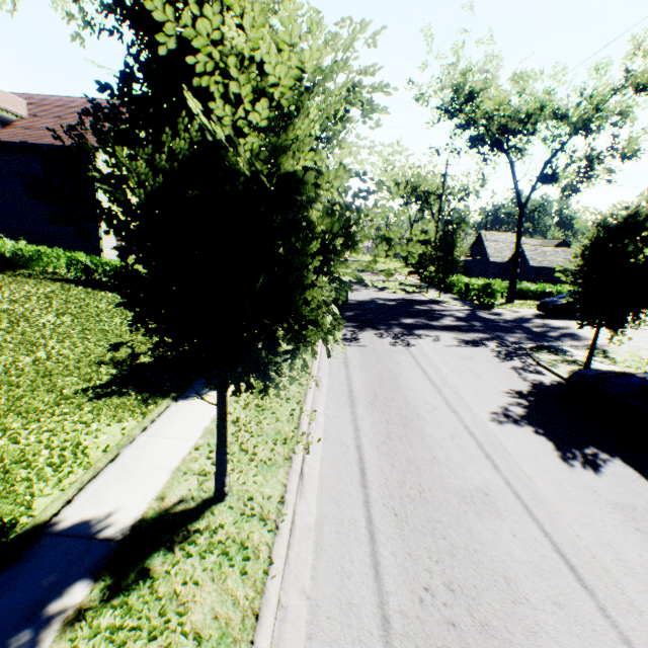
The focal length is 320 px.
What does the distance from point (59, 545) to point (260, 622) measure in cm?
278

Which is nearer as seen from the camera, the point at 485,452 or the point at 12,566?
the point at 12,566

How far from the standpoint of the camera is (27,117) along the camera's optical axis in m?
21.1

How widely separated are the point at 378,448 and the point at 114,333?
9.83 m

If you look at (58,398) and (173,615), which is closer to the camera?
(173,615)

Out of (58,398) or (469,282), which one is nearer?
(58,398)

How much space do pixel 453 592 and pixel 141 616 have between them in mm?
3567

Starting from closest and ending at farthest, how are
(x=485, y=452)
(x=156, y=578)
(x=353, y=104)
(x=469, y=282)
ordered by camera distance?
(x=353, y=104) → (x=156, y=578) → (x=485, y=452) → (x=469, y=282)

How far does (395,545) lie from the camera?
4.59 metres

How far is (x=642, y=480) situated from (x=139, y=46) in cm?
1062

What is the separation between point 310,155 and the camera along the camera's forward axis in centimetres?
267

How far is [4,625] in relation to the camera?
3254 mm

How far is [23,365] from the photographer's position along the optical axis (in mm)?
8258

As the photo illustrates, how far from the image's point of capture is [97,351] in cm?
974

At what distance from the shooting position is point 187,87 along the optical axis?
11.6 feet

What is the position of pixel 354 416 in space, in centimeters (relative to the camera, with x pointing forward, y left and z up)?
(797, -76, -228)

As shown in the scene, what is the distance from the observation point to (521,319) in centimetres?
2208

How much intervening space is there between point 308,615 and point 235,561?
107 cm

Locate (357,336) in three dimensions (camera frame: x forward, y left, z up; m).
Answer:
(15.05, -1.58, -0.59)

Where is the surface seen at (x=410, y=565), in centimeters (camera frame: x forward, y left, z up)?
(431, -115, -321)

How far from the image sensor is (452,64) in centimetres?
2177

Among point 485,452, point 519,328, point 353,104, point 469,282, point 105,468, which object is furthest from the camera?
point 469,282

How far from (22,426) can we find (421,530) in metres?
7.38
